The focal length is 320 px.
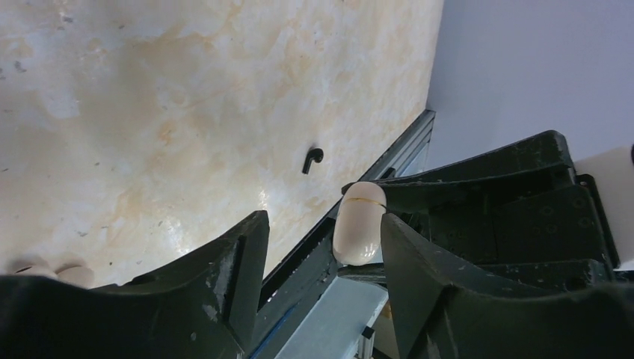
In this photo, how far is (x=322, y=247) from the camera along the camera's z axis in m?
0.46

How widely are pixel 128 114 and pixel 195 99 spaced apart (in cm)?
4.3

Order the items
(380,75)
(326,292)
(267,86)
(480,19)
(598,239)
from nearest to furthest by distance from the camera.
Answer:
(598,239) < (267,86) < (380,75) < (326,292) < (480,19)

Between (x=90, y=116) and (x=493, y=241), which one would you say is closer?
(x=90, y=116)

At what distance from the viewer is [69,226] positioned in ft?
0.56

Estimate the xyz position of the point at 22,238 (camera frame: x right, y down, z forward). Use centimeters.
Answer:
(-14.4, 2.8, 15.4)

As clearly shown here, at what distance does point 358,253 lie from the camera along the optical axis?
164 mm

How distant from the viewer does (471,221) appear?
20.3 centimetres

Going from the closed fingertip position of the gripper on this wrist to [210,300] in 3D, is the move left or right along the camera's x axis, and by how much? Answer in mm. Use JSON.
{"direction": "left", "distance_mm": 27}

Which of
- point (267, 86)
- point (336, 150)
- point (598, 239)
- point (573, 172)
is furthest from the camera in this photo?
point (336, 150)

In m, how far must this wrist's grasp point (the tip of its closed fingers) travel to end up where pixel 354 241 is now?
0.03

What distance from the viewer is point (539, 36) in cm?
53.4

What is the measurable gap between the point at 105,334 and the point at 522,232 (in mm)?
195

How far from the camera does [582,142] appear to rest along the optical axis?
579 millimetres

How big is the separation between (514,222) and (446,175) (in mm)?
46

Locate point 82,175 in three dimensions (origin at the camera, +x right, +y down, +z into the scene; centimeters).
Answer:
(-12.5, -0.2, 16.7)

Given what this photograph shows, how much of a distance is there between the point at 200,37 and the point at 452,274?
19.2cm

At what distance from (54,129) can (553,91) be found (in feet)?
2.26

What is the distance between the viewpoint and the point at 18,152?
14.2 centimetres

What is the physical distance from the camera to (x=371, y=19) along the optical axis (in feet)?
1.17

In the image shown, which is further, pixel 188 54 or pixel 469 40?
pixel 469 40

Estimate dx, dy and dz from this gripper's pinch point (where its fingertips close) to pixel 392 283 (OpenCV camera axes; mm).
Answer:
(26, 19, -29)

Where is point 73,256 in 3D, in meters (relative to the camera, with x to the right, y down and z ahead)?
(-0.138, 0.042, 0.177)

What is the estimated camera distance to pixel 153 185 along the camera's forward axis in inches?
8.01

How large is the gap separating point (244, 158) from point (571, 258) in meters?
0.22

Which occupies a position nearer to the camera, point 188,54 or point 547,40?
point 188,54

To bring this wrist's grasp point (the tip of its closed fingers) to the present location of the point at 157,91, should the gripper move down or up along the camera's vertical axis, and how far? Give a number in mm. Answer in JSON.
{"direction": "up", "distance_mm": 70}
